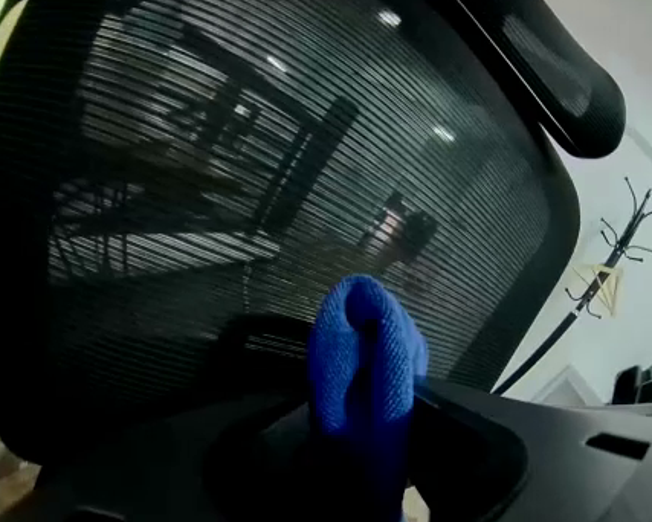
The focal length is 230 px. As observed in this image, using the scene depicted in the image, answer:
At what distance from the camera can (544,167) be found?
0.552 feet

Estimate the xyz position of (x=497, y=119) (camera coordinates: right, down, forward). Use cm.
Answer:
(13.4, -11.8, 13.9)

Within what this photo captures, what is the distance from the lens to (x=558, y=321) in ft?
2.888

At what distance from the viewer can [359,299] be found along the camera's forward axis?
0.253 ft

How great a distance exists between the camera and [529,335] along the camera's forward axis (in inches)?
38.25

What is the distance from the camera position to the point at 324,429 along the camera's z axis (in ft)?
0.236

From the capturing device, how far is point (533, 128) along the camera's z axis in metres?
0.151

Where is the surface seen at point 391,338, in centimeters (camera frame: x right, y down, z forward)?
(2.1, 2.5, 7.0)

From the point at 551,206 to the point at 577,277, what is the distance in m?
1.220

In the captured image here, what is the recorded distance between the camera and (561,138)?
14.3 cm

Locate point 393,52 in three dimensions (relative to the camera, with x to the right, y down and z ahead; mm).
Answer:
(35, -123, 105)

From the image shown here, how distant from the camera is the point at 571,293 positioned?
80.4 centimetres

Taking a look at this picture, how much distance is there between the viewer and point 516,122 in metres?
0.145
